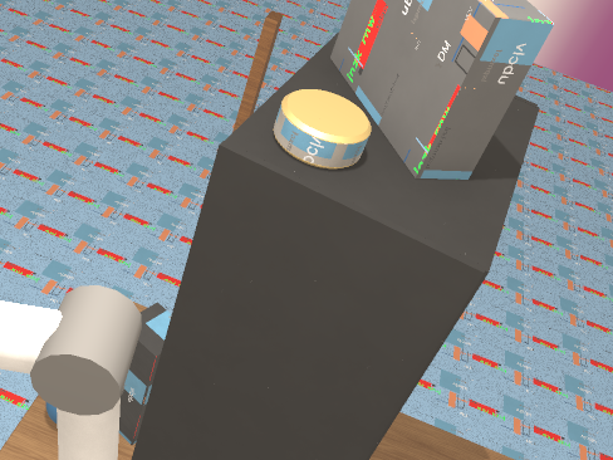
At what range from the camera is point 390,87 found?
2.469 feet

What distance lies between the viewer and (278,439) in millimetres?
830

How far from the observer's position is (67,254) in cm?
250.4

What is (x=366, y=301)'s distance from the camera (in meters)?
0.690

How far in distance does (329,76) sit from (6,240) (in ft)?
6.384

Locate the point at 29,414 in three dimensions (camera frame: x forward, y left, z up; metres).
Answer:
(1.090, 0.413, -0.275)

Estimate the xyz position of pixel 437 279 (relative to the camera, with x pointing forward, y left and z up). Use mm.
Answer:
(652, -110, -42)

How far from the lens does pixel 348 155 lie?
2.222ft

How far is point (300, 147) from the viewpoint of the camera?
66.9cm

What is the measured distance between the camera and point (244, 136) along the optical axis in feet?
2.243

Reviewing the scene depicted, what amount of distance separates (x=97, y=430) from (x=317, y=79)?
456 mm

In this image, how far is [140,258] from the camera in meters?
2.600

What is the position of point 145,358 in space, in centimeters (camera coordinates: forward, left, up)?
(100.0, 21.7, -17.4)

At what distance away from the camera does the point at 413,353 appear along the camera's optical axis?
2.302 feet
